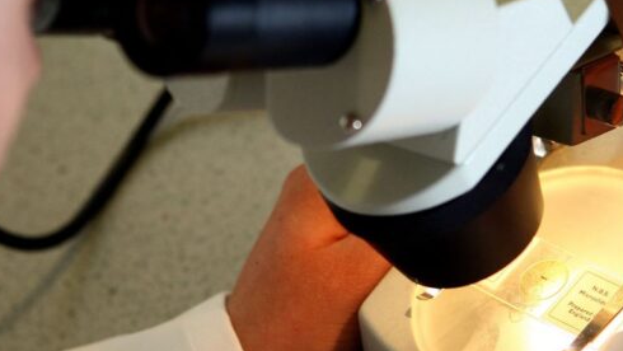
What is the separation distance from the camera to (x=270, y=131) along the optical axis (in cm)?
104

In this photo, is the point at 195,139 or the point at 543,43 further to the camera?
the point at 195,139

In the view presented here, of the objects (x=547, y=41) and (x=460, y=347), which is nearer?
(x=547, y=41)

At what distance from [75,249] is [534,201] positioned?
50 cm

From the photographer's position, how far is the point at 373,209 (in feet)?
1.82

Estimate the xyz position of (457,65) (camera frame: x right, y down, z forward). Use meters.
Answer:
(0.06, -0.04, 0.50)

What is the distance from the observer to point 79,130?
111cm

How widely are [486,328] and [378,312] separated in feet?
0.22

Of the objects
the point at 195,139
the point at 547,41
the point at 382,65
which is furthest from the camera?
the point at 195,139

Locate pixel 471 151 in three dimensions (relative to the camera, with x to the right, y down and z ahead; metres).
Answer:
(0.07, -0.01, 0.55)

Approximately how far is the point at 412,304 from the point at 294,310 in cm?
8

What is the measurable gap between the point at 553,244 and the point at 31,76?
37 centimetres

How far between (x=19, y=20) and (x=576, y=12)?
27 centimetres

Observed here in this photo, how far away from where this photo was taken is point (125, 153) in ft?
3.42

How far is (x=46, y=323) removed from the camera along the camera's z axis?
0.97 metres

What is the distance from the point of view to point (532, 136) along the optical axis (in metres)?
0.62

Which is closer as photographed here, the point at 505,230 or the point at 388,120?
the point at 388,120

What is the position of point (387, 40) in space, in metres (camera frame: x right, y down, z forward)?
(0.03, -0.05, 0.48)

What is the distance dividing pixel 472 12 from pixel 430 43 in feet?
0.10

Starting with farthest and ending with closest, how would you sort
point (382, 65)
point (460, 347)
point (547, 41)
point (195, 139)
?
point (195, 139) > point (460, 347) > point (547, 41) > point (382, 65)

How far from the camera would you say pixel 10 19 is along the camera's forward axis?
0.44m

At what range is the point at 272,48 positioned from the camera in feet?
1.50

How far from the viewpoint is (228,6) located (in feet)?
1.44
